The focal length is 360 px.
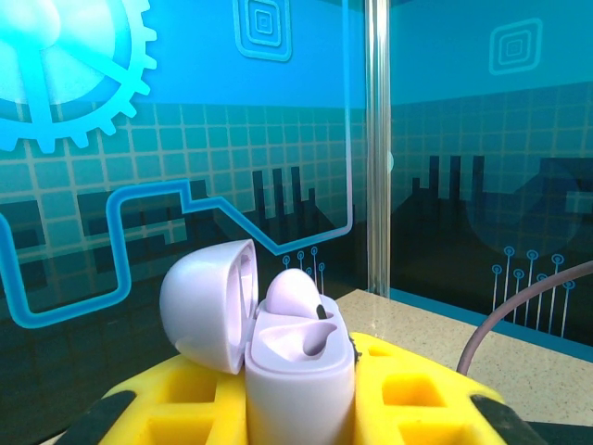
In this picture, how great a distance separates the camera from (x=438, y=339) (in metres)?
0.608

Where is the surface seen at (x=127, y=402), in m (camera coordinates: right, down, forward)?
(-0.028, 0.030, 0.058)

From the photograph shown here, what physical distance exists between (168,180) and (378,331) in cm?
43.8

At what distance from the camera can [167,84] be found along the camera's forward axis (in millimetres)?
494

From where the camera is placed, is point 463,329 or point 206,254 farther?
point 463,329

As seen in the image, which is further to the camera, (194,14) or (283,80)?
(283,80)

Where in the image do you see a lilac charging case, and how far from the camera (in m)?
(299, 381), 0.055 m

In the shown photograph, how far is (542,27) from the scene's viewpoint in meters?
0.549

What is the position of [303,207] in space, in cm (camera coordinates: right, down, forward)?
(1.3, -2.8, 69.1)

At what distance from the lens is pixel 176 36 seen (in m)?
0.494

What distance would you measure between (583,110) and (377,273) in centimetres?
48.4

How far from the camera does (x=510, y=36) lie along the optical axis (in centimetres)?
58.2

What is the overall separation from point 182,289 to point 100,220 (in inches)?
17.98

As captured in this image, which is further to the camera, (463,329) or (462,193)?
(462,193)

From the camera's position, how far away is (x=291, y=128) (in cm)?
64.9

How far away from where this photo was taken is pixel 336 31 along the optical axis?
69.4 centimetres

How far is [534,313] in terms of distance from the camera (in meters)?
0.632

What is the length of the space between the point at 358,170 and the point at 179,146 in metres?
0.404
